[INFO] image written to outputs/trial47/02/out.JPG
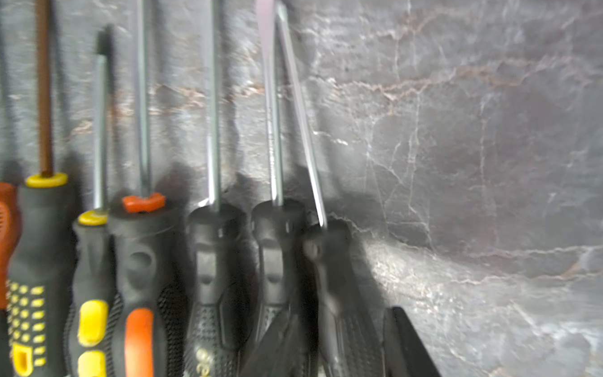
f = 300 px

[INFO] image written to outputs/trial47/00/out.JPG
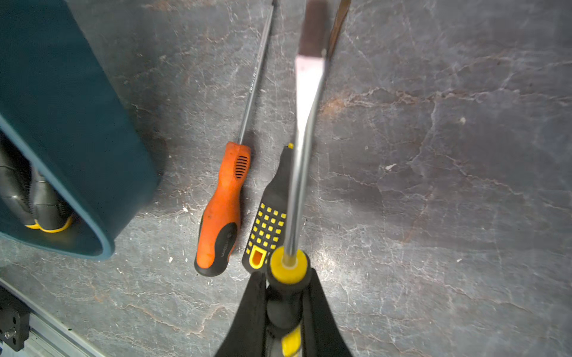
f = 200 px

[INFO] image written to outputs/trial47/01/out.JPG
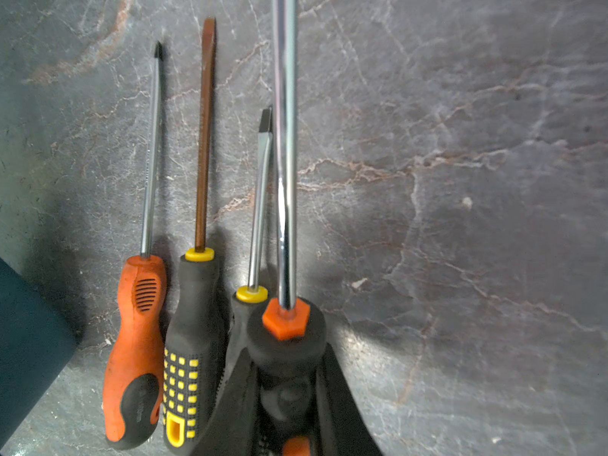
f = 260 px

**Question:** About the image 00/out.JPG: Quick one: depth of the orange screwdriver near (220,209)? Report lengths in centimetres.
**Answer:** 15

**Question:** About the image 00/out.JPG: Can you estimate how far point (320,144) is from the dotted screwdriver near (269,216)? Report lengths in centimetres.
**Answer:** 6

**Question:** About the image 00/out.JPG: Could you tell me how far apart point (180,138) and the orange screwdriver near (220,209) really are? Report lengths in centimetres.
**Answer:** 8

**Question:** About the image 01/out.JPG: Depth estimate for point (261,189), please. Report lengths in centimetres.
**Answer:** 11

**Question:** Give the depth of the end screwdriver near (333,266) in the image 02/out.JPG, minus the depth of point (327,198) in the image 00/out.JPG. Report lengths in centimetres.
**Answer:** -4

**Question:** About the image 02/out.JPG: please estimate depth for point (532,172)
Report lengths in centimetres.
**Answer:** 10

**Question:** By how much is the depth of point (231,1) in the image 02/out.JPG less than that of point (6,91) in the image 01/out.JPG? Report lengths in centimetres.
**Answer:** 4

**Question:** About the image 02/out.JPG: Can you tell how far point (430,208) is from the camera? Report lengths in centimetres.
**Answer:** 11

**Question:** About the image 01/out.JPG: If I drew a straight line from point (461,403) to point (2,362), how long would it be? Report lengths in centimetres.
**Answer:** 22

